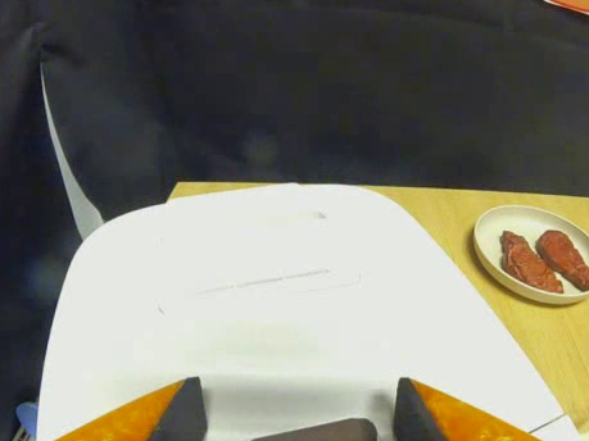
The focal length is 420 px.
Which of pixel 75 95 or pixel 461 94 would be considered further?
pixel 75 95

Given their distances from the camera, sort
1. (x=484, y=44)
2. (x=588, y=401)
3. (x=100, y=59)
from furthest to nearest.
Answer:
(x=100, y=59) > (x=484, y=44) > (x=588, y=401)

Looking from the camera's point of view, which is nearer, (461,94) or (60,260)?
(461,94)

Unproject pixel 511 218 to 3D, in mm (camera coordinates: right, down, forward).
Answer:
(320, -5, 547)

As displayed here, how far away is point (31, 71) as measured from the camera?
0.615m

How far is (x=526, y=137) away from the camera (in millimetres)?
626

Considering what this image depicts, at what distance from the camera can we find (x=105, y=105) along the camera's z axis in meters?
0.698

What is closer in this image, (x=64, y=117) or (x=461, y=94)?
(x=461, y=94)

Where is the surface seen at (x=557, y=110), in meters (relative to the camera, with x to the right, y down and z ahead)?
(0.451, -0.218, 0.580)

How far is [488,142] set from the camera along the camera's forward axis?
64.6cm

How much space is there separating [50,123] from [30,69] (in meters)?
0.145

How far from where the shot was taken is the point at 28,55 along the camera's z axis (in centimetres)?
59.8

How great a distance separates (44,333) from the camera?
744 millimetres

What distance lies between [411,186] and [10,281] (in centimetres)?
78.6

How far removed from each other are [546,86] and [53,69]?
2.905 ft

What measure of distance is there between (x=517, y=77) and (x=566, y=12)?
0.162 m

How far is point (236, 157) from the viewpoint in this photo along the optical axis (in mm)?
739

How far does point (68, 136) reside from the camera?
73.7cm

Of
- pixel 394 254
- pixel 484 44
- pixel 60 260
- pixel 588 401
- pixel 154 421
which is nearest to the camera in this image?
pixel 154 421

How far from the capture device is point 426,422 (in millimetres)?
118

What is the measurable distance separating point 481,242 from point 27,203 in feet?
2.602

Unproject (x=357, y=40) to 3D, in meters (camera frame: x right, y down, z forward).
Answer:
(0.094, -0.312, 0.565)

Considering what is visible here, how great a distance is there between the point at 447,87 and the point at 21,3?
77.7cm
